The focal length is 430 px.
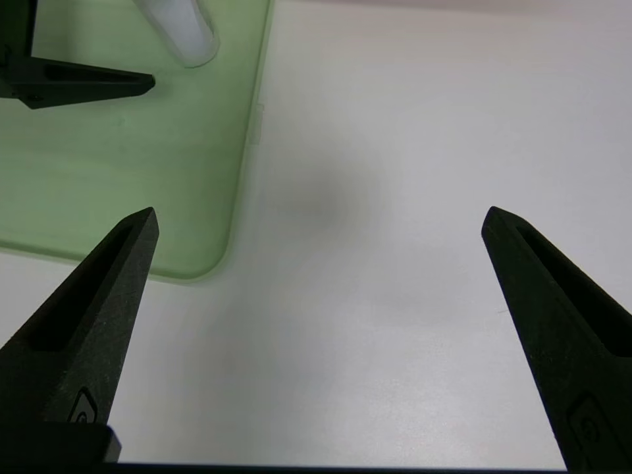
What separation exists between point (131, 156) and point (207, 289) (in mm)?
119

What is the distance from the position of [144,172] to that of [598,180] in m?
0.323

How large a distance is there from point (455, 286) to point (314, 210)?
11.1 centimetres

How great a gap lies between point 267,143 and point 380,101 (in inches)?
3.47

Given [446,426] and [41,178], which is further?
[41,178]

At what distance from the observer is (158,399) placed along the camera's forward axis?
0.990 ft

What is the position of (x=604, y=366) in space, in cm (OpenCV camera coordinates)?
(4.6, 2.1, 7.1)

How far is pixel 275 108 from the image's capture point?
0.321 meters

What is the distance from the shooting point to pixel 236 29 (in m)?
0.326

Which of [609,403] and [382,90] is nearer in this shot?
[609,403]

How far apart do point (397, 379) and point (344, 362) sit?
0.037 metres

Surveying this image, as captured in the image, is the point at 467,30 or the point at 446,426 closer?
the point at 446,426

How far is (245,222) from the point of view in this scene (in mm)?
312

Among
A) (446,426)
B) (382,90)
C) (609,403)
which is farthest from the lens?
(382,90)

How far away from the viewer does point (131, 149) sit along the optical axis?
1.049ft

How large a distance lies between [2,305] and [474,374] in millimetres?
355

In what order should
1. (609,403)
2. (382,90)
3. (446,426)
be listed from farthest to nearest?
(382,90), (446,426), (609,403)

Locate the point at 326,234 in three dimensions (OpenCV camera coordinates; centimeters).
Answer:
(0.6, -0.2, 30.9)

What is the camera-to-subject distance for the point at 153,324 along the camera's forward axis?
1.009 feet

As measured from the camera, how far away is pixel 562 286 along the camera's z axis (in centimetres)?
8.8

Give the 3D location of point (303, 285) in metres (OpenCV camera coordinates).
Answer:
(-0.009, 0.035, 0.306)

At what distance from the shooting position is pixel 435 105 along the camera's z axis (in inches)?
12.44

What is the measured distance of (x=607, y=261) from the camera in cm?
30.0
